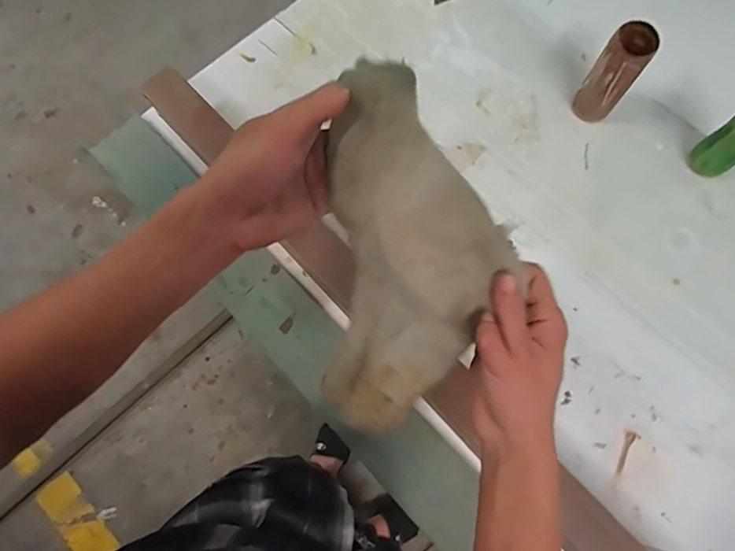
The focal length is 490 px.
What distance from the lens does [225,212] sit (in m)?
0.31

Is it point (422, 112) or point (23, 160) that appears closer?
point (422, 112)

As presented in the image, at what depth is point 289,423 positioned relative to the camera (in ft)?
4.58

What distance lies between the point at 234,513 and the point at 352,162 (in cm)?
36.6

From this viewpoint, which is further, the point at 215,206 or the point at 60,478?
the point at 60,478

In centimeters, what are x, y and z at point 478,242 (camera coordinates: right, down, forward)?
(7.2, -2.1, 31.6)

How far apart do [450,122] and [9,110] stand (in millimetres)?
1685

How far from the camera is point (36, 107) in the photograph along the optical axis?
66.73 inches

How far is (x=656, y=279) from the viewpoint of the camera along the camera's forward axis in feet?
2.37

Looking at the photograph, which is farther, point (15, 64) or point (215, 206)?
point (15, 64)

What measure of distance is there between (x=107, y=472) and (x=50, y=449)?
0.18m

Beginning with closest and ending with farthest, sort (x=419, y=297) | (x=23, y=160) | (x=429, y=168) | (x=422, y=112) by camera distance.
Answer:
(x=429, y=168)
(x=419, y=297)
(x=422, y=112)
(x=23, y=160)

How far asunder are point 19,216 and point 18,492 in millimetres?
847

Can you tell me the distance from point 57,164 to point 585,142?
1.68 m

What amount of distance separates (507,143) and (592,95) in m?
0.14

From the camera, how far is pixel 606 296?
71.8 cm

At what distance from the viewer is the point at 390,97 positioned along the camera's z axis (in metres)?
0.32

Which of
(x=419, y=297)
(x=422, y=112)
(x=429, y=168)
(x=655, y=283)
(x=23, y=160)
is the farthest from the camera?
(x=23, y=160)

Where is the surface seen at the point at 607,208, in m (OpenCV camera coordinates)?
(0.368, -0.103, 0.748)

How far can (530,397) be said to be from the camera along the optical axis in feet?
1.01

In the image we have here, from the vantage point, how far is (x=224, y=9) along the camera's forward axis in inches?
74.19

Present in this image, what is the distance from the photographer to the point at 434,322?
33.6 centimetres

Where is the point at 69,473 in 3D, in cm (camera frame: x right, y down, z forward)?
(-84.3, 56.0, 137.7)
